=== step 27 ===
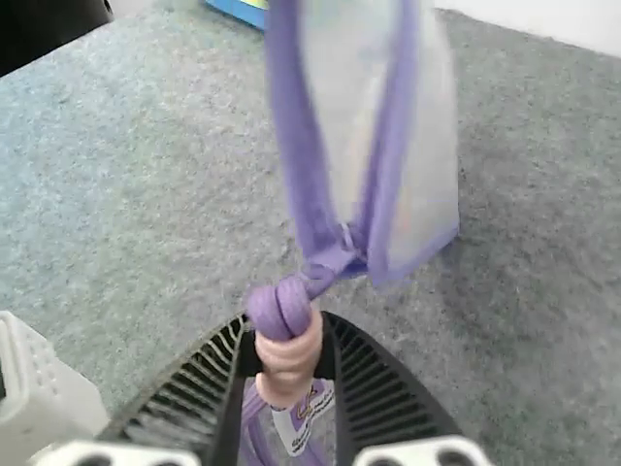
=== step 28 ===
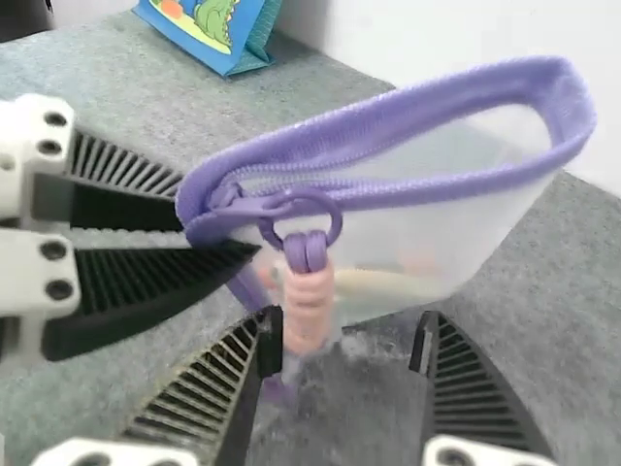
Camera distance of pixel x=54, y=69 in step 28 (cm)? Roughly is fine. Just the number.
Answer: 51
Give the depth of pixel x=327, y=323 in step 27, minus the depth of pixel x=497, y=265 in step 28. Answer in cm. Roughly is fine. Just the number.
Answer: -24
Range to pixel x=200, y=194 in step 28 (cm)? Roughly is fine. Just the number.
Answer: 13
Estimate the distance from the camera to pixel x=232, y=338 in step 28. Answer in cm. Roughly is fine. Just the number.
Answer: 11
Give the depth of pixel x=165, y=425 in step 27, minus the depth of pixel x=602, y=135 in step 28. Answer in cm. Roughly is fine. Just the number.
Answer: -34
